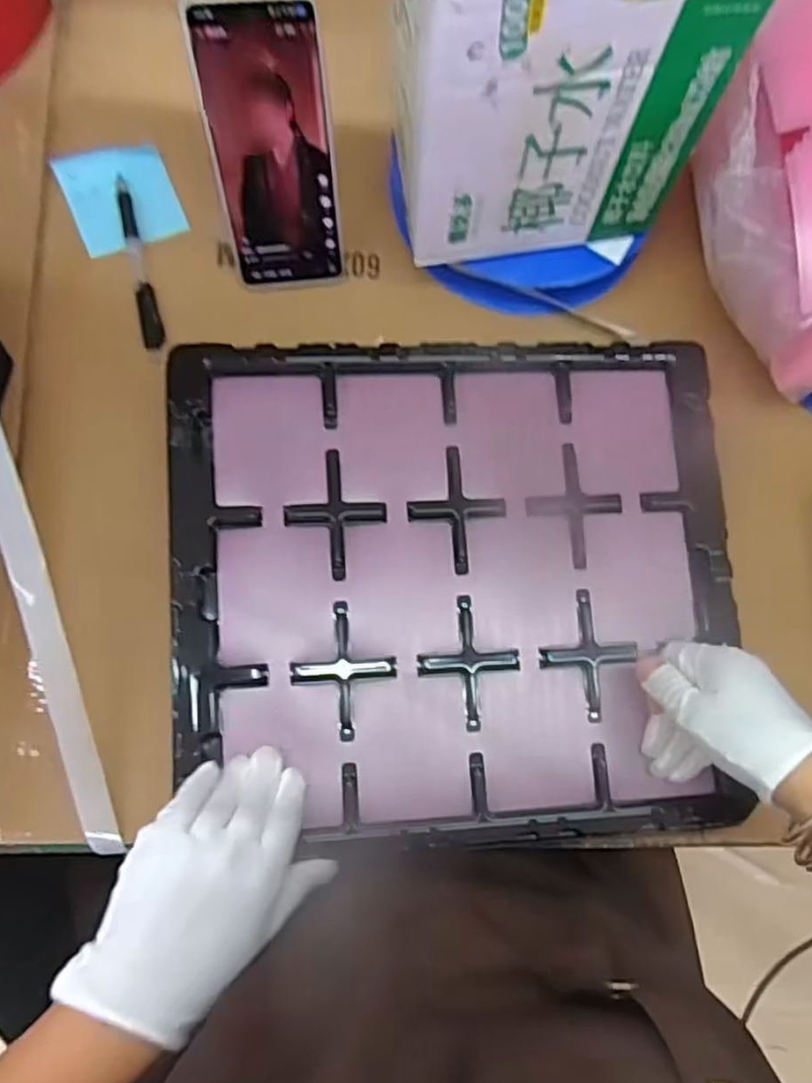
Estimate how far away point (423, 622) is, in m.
0.464
